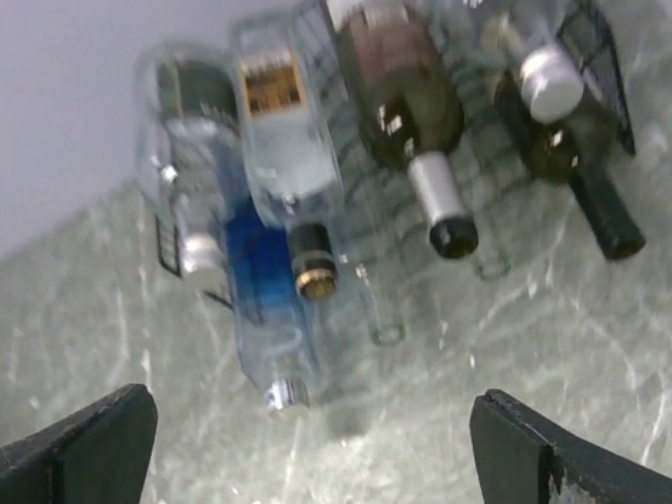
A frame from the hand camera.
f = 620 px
Lateral offset, tool tip to the wine bottle at (563, 149)? [centimeters] Leave out the unit. Positive means right.
Answer:
+17.5
How far is the cap at (550, 85) from where the fingertips are? [centimeters] Leave out the unit.
Answer:
30.6
How far is the wine bottle at (563, 149) beyond where the jaws currently end, along the gripper axis? [centimeters] Leave out the unit.
Answer:
32.1
